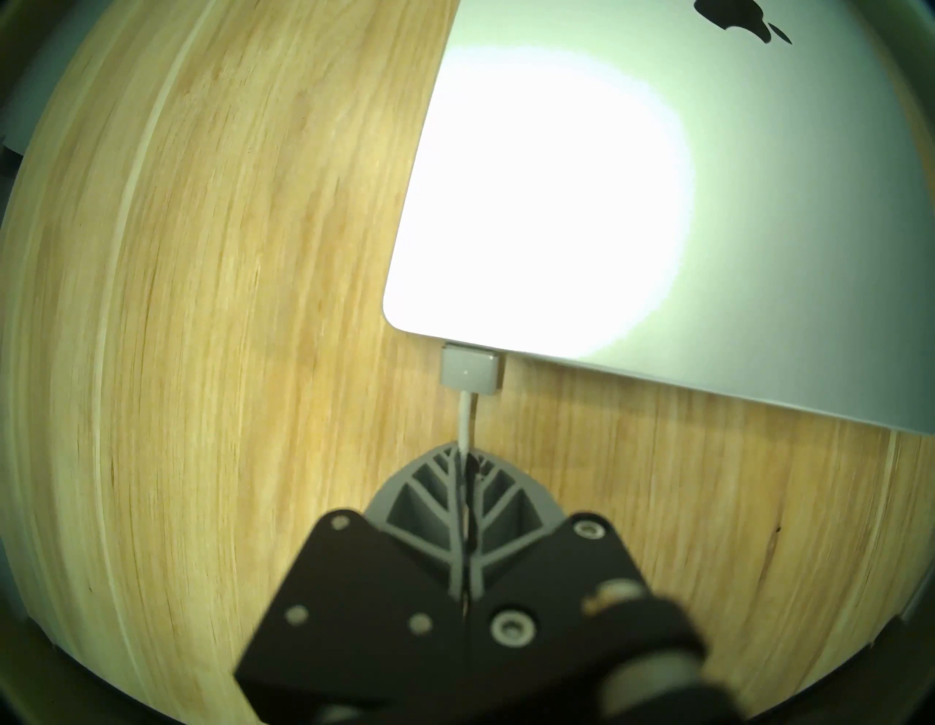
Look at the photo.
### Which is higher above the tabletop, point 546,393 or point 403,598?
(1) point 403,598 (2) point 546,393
(1) point 403,598

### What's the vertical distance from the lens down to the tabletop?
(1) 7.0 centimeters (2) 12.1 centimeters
(2) 12.1 centimeters

